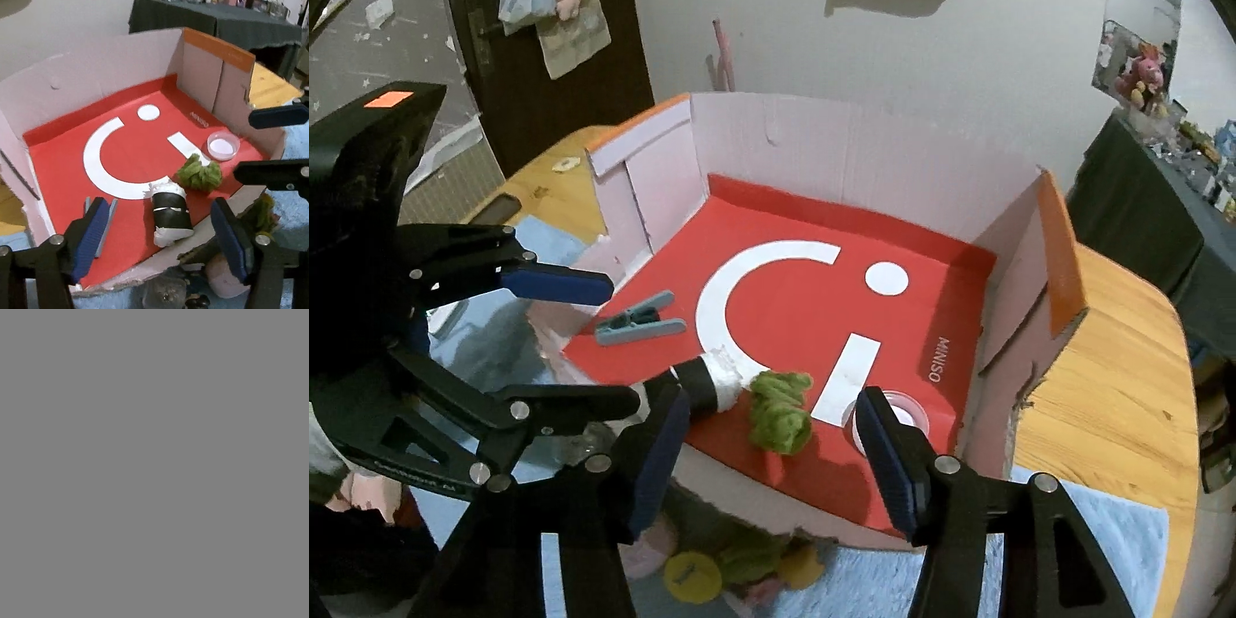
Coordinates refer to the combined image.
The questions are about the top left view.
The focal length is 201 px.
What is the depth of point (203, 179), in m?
0.190
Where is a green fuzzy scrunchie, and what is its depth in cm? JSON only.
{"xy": [199, 172], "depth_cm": 19.2}
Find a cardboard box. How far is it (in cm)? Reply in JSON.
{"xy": [93, 70], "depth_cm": 23.2}
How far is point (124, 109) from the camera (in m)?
0.290
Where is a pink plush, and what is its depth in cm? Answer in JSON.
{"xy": [224, 279], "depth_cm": 12.6}
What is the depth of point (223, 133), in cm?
24.9
